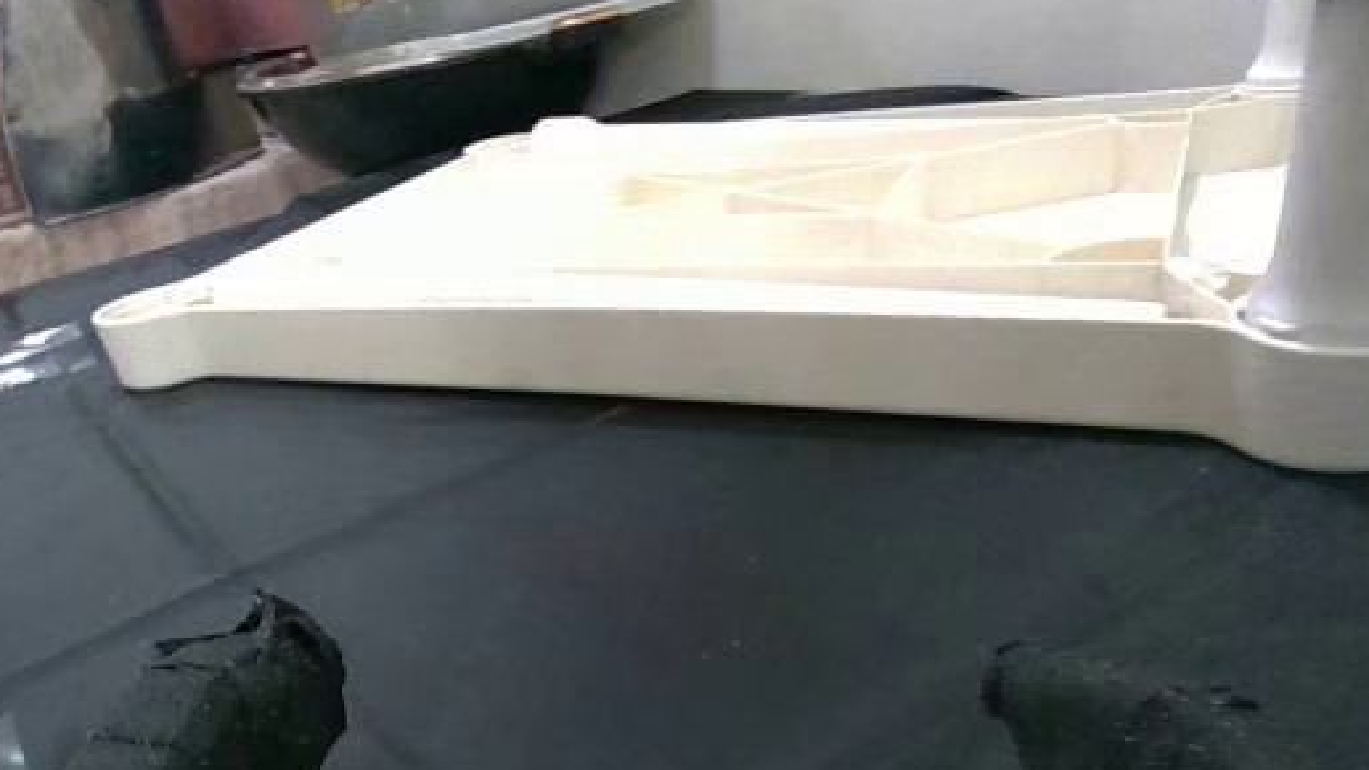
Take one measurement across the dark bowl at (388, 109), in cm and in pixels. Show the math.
Physical size ≈ 26.6 cm
Edge pixels: (273, 124), (591, 85)
Size in pixels = √((591 − 273)² + (124 − 85)²) = 320 px
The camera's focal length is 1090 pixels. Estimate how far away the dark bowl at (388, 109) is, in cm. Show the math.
Depth = focal length × physical size ÷ size in pixels = 1090 × 26.6 ÷ 320 = 90.6 cm
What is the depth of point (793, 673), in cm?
24.3
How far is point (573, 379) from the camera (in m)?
0.397
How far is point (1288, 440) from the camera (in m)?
0.282
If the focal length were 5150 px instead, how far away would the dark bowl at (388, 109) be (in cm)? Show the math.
Depth = focal length × physical size ÷ size in pixels = 5150 × 26.6 ÷ 320 = 428.1 cm
